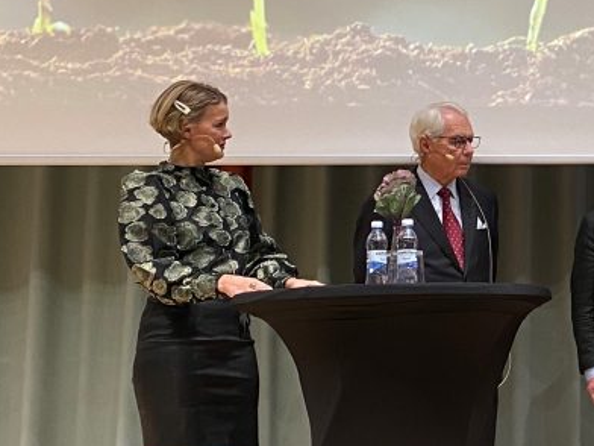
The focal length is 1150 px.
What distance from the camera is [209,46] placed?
3.79 m

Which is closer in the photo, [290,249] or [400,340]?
[400,340]

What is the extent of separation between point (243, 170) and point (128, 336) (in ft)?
2.42

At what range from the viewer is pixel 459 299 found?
209cm

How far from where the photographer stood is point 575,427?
154 inches

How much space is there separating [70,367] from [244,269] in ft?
5.52

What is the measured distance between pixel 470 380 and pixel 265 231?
2084 mm

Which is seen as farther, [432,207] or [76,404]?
[76,404]

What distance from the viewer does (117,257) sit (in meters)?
4.34

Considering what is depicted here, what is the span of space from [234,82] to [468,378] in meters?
1.83

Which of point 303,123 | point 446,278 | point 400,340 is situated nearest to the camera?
point 400,340

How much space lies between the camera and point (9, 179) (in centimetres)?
447

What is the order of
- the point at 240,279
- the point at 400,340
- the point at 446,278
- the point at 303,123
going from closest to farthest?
the point at 400,340
the point at 240,279
the point at 446,278
the point at 303,123

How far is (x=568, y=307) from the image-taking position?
3987mm

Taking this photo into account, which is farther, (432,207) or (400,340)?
(432,207)

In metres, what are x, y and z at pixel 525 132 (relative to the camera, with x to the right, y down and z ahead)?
(0.70, -0.28, 3.52)

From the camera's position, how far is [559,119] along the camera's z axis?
351 centimetres

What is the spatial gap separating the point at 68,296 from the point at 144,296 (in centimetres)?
28

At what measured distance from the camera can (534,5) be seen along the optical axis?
357 centimetres

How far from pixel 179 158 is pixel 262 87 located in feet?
2.93

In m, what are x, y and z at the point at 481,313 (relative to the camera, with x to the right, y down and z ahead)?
(0.34, 0.17, 2.12)

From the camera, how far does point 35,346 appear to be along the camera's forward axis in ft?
14.0

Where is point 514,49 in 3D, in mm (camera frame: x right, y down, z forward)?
(675, -541, 3570)
